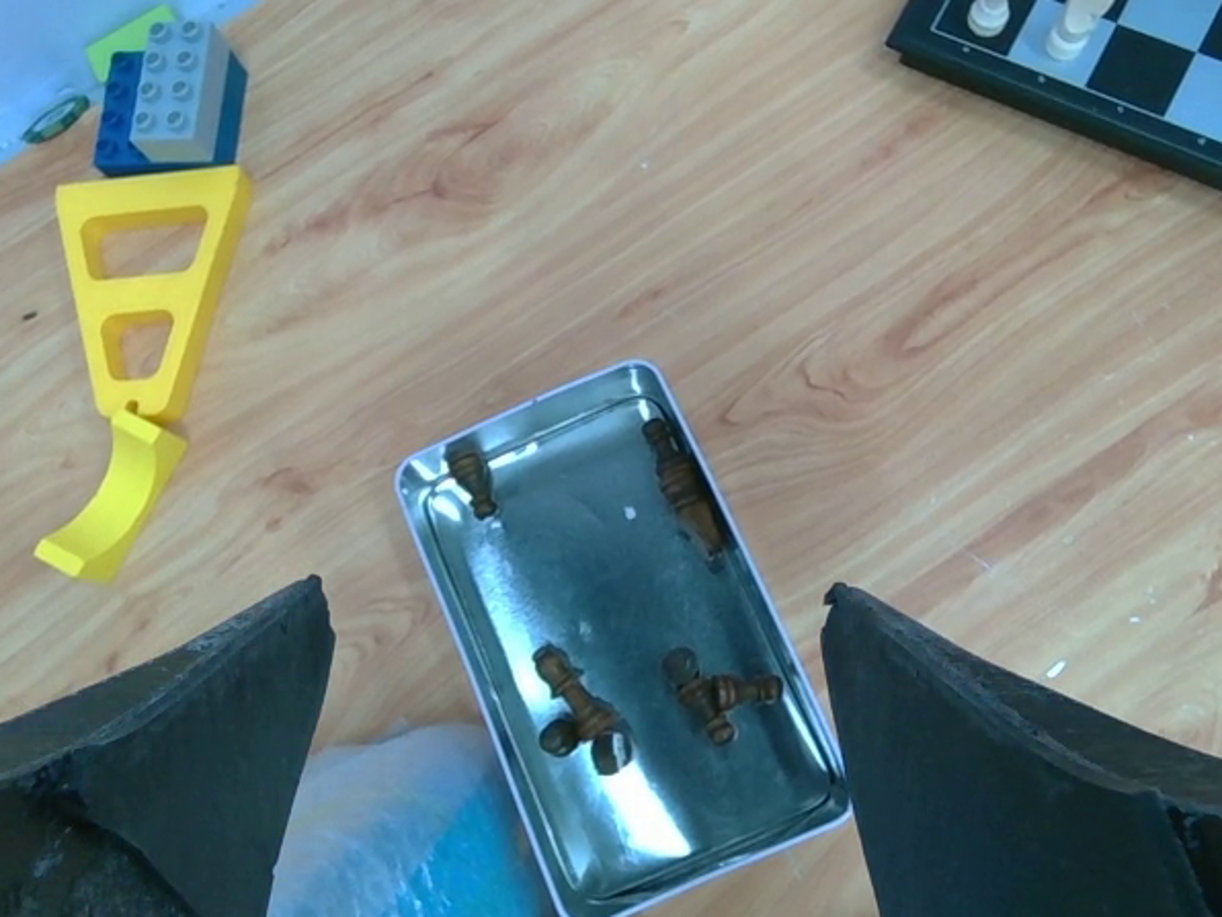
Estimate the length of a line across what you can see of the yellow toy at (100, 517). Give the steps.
Physical size ≈ 7.5 cm
Edge pixels: (68, 575), (153, 425)
Size in the image = √((153 - 68)² + (575 - 425)²) = 172 px
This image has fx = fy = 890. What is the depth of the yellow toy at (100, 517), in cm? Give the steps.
Depth = focal length · physical size / size in the image = 890 · 7.5 / 172 = 38.8 cm
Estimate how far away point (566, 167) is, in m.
0.428
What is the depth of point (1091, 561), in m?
0.366
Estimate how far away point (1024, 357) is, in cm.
38.6
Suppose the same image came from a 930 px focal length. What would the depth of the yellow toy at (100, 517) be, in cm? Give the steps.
Depth = focal length · physical size / size in the image = 930 · 7.5 / 172 = 40.6 cm
